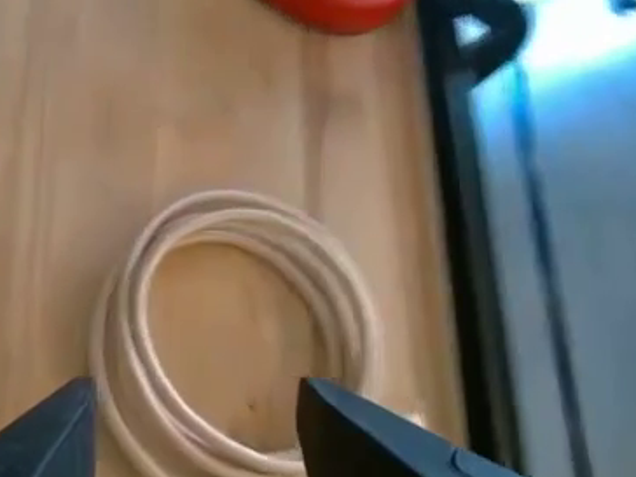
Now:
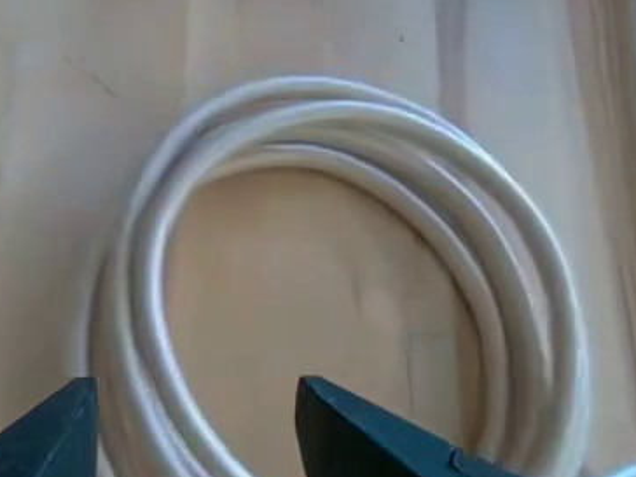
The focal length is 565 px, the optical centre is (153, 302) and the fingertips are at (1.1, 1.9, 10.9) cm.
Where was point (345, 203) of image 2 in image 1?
[248, 265]
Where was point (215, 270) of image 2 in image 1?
[173, 303]
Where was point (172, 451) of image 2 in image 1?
[156, 404]
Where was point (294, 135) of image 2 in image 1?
[220, 226]
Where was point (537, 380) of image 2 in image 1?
[351, 369]
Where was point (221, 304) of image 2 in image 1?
[176, 323]
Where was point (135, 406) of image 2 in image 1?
[133, 376]
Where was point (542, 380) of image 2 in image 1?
[353, 369]
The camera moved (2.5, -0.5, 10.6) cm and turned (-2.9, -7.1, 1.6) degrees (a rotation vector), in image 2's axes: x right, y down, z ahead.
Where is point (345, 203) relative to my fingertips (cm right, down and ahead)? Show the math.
Same point in image 1: (248, 265)
Lens distortion: small
Without the rotation = (248, 265) rotated by (2.9, 7.1, -1.6) degrees = (321, 231)
Parallax in y = 231 - 203 = 28 px
Pixels from centre = 231 - 302 = -71 px
Depth = (focal length × move down - pixels from centre × move ahead) / parallax = (565 × (-0.5) - (-71) × 10.6) / 28 = (-282.5 - (-752.6)) / 28 = 470.1 / 28 = 16.8 cm
Right of the camera = (x - centre x) × depth / focal length = (345 - 153) × 16.8 / 565 = 5.7 cm
Down from the camera = (y - centre y) × depth / focal length = (203 - 302) × 16.8 / 565 = -2.9 cm
From the fingertips = (right, down, depth) - fingertips = (5.7, -2.9, 16.8) - (1.1, 1.9, 10.9) = (4.6, -4.8, 5.9) cm
Is that point where the fingertips would close? no
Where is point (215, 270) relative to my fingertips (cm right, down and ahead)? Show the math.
Same point in image 1: (173, 303)
Lens distortion: small, but there's too little parallax to triangulate reliably
Depth by eye ≈ 15.8 cm
Right of the camera = (x - centre x) × depth / focal length = (215 - 153) × 15.8 / 565 = 1.7 cm
Down from the camera = (y - centre y) × depth / focal length = (270 - 302) × 15.8 / 565 = -0.9 cm
From the fingertips = (right, down, depth) - fingertips = (1.7, -0.9, 15.8) - (1.1, 1.9, 10.9) = (0.6, -2.8, 4.9) cm
Is that point where the fingertips would close? no
